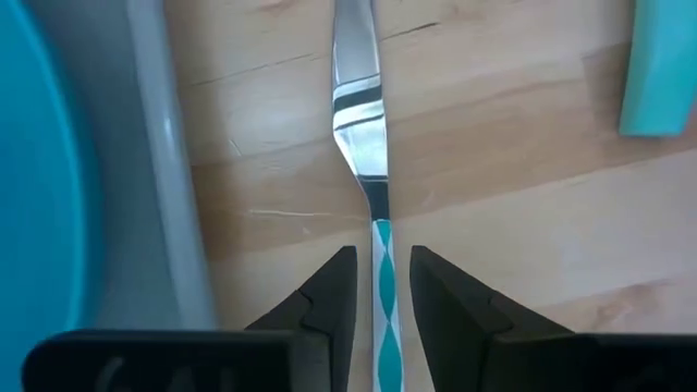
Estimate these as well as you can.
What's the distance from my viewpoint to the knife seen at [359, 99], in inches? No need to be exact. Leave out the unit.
5
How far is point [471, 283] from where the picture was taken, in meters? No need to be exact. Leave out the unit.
0.08
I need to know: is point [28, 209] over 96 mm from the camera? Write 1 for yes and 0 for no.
1
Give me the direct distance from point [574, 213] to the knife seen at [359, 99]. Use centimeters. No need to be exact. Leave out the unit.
9
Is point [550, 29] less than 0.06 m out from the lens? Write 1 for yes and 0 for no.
0
